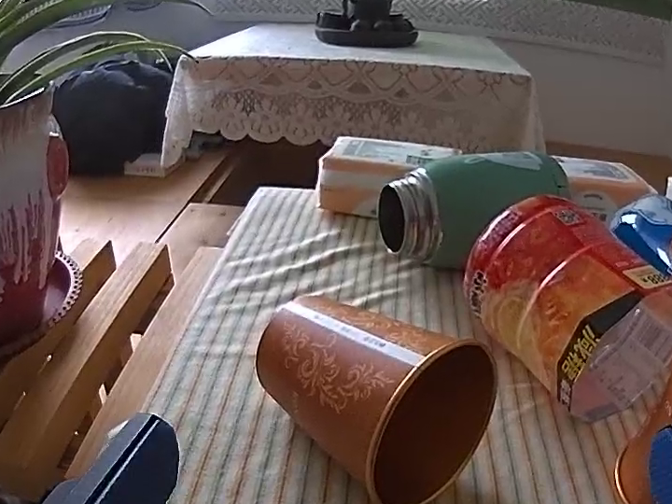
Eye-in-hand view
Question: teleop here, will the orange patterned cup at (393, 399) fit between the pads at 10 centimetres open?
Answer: Yes

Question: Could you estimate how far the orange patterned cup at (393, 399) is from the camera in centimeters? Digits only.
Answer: 18.4

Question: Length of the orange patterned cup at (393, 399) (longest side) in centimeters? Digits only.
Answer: 10.1

